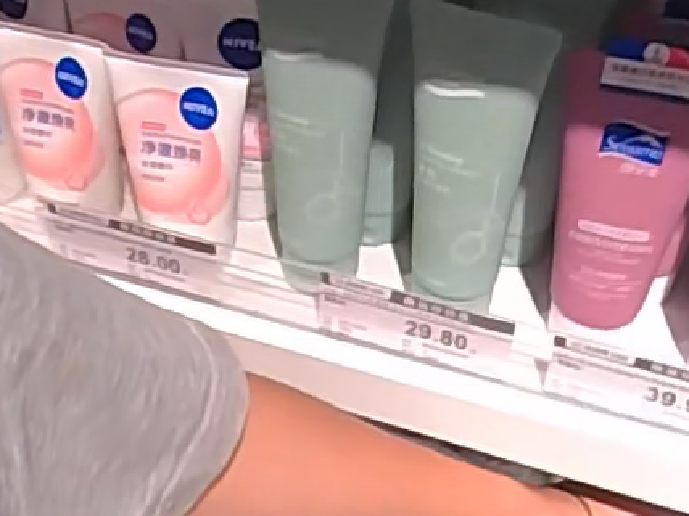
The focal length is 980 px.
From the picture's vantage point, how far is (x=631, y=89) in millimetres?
419

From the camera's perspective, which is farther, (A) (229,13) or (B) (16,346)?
(A) (229,13)

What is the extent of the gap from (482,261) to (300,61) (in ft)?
0.43

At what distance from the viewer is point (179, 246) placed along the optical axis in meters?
0.51

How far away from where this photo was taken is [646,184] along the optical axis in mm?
438

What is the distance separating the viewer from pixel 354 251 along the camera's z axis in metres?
0.52

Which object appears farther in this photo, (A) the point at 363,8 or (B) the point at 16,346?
(A) the point at 363,8

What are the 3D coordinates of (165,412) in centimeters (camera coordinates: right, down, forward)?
(-6.1, 5.2, 33.5)

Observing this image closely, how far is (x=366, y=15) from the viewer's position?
1.403ft

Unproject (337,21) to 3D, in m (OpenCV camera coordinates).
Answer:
(-0.003, -0.106, 0.439)

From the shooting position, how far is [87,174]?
519 millimetres

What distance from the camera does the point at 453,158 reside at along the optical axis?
445 millimetres

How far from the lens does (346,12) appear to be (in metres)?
0.43

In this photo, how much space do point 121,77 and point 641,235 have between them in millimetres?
262

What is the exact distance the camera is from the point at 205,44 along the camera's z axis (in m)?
0.52

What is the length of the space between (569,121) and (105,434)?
0.808 ft

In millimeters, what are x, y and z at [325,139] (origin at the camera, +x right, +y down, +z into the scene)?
(-9, -56, 457)

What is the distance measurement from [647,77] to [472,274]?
130 millimetres

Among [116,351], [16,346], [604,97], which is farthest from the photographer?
[604,97]

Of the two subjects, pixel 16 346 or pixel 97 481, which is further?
pixel 97 481

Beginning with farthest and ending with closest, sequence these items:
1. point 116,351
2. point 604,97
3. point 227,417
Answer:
point 604,97 > point 227,417 > point 116,351

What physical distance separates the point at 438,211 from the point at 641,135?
0.10 m

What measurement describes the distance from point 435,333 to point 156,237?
0.496 feet
